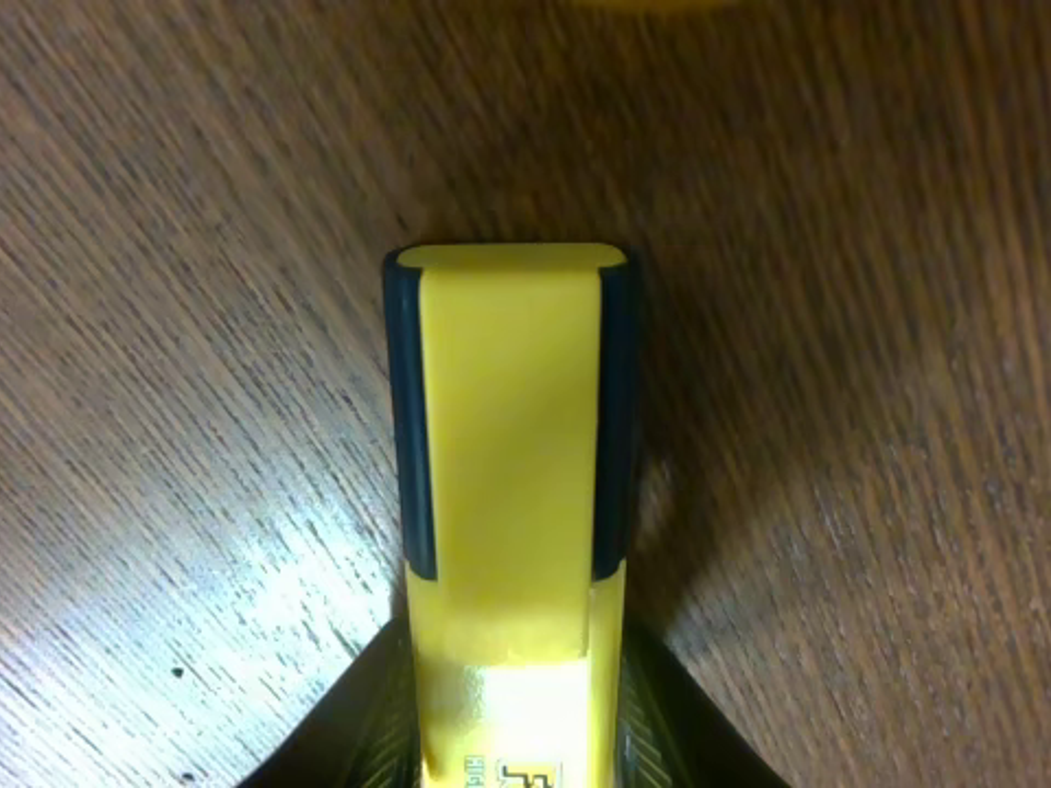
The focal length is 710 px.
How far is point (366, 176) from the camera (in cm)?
7.3
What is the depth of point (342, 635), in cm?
9.8
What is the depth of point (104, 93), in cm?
7.1
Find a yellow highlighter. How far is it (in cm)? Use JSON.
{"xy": [513, 314], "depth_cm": 6.5}
